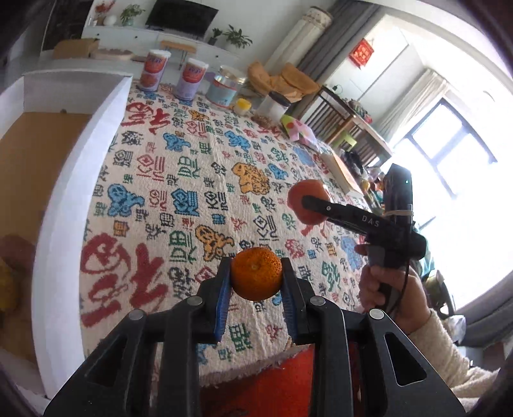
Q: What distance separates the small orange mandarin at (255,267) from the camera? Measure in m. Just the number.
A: 0.106
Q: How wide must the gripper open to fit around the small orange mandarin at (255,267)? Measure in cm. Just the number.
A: 2.9
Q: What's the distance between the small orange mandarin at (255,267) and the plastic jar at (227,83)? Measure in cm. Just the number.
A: 54.1
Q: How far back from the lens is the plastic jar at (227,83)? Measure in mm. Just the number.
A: 469
